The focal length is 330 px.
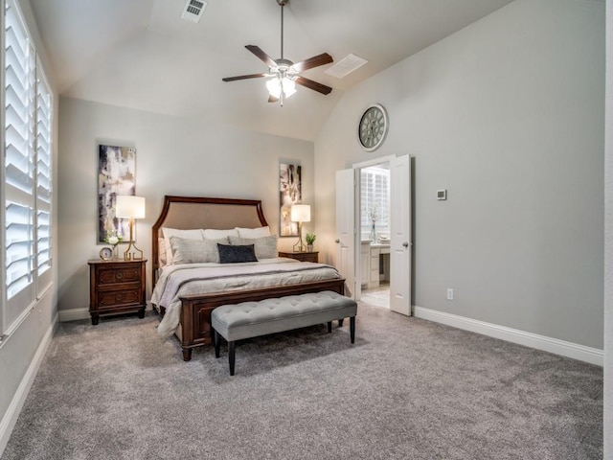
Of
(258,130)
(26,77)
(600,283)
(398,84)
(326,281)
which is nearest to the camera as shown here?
(26,77)

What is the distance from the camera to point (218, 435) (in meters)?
1.85

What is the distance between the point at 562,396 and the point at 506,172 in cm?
210

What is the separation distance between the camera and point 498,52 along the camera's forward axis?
3.44m

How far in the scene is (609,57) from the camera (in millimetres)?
1224

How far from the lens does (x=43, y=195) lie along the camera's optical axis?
2938 mm

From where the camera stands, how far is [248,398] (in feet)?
7.38

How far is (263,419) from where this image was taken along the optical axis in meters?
2.00

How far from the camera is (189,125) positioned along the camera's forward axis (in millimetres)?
4988

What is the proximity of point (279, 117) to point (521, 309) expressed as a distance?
4380 millimetres

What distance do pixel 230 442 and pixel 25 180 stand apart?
7.03ft

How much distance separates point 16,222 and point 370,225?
570 cm

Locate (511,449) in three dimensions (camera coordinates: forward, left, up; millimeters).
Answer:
(1735, -1088, -1164)

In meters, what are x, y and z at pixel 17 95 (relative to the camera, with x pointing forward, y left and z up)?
(2.03, 1.78, 0.83)

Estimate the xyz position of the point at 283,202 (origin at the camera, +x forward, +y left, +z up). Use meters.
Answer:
(5.86, 0.40, 0.49)

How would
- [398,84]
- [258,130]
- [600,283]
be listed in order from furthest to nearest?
[258,130], [398,84], [600,283]

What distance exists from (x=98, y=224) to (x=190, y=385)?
292cm

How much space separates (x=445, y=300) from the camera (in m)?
3.98

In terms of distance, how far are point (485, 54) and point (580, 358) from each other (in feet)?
10.3

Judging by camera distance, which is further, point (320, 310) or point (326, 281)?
point (326, 281)

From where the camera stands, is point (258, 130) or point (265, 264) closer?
point (265, 264)

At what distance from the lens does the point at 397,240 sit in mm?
4484

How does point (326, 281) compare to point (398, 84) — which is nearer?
point (326, 281)
